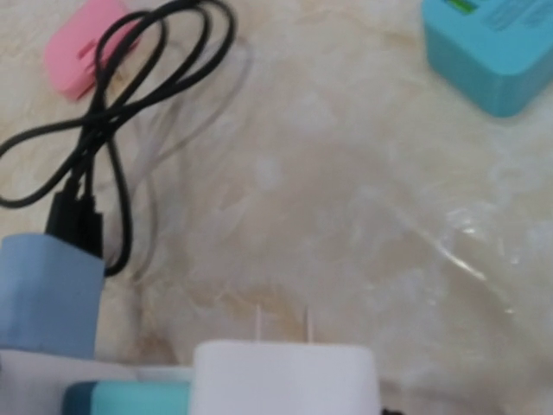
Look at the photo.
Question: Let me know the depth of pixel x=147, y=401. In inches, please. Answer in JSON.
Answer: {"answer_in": 4.0}

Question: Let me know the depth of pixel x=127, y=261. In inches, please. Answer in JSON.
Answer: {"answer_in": 8.1}

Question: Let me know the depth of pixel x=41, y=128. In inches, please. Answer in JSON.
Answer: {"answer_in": 9.9}

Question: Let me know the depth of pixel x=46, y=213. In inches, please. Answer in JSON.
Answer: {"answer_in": 9.5}

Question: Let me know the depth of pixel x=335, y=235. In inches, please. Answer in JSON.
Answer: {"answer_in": 6.8}

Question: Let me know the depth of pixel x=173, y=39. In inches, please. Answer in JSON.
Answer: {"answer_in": 9.4}

